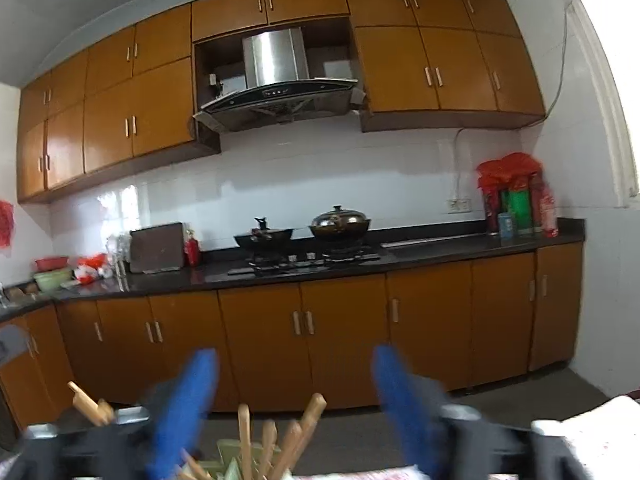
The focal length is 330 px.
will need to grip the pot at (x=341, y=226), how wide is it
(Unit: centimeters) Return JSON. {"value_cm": 17.3}
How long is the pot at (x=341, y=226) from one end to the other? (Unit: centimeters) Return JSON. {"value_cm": 26.3}
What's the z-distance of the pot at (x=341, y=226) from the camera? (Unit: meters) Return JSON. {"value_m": 1.541}
